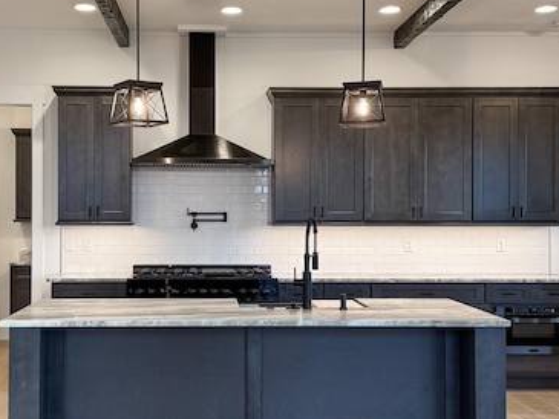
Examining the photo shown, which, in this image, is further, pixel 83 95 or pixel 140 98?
pixel 83 95

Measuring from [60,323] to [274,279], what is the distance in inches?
120

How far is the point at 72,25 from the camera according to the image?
6613 millimetres

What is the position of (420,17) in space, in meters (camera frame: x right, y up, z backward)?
(1.04, 1.42, -6.13)

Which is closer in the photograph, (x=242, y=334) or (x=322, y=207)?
(x=242, y=334)

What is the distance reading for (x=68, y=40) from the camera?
6772 millimetres

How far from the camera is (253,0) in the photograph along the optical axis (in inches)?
235

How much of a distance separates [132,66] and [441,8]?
2593 millimetres

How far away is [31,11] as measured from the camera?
621 cm

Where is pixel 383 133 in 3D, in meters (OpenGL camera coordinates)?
(0.84, 0.61, -6.63)

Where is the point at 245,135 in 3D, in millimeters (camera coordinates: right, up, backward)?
(-288, 624, -6849)

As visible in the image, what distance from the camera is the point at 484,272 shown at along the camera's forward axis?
6853 millimetres

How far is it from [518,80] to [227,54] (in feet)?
8.11

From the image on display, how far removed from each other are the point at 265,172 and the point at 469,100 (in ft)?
5.77

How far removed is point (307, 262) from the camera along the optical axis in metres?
4.05

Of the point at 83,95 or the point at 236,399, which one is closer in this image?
the point at 236,399

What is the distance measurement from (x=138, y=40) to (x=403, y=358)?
366 cm

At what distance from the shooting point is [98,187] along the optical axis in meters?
6.46

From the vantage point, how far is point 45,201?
21.9ft

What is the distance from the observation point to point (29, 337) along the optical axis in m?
3.49

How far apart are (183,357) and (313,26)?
3.72 metres
